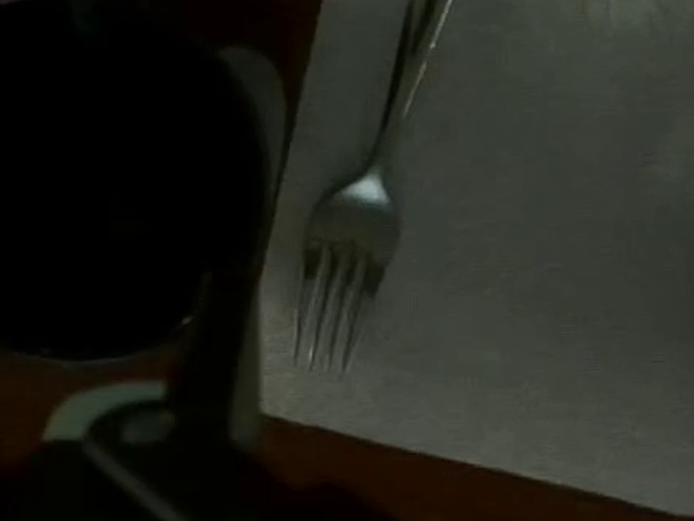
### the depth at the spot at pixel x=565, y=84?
33.0 cm

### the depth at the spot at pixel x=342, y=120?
33.5 cm

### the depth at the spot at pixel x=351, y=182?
34.0 cm

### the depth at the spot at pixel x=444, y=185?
34.2 cm

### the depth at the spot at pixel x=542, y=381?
36.3 cm

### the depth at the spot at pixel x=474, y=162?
33.9 cm

